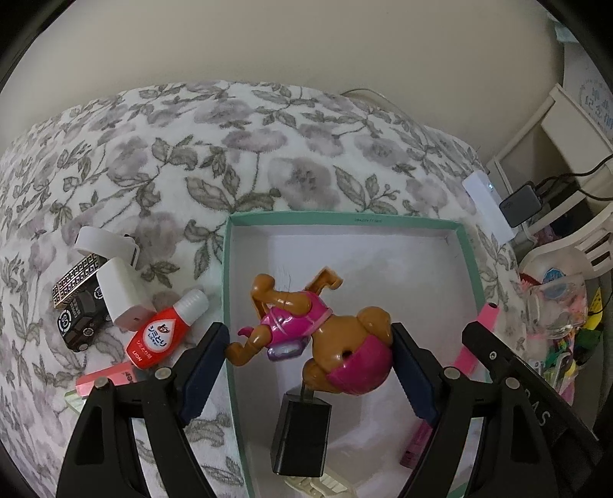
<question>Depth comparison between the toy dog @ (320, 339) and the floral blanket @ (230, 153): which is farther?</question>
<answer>the floral blanket</answer>
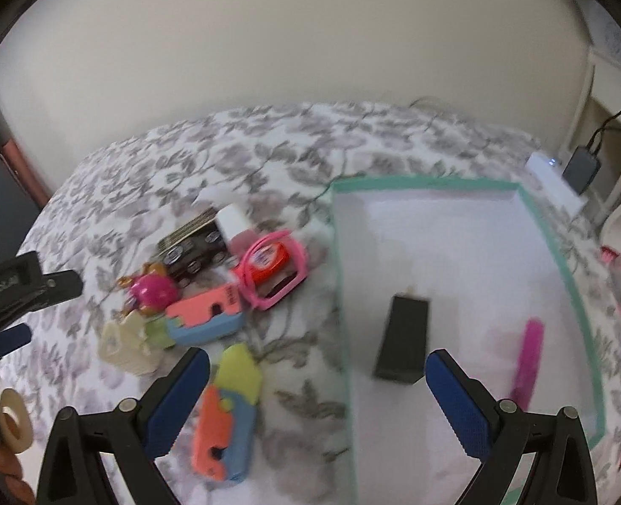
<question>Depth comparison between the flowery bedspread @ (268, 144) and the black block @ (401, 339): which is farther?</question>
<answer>the flowery bedspread</answer>
